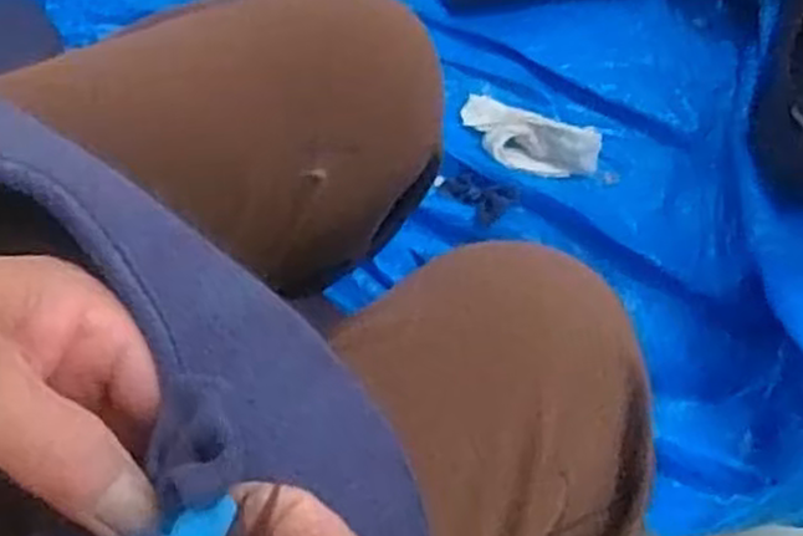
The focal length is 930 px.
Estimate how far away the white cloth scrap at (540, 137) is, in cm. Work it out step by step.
Edge pixels: (460, 119), (599, 162)
True span: about 13.7 cm
Span in pixels = sqrt((599 - 460)^2 + (162 - 119)^2) = 145 px
Distance from the camera = focal length * true span / span in pixels = 930 * 13.7 / 145 = 87.9 cm
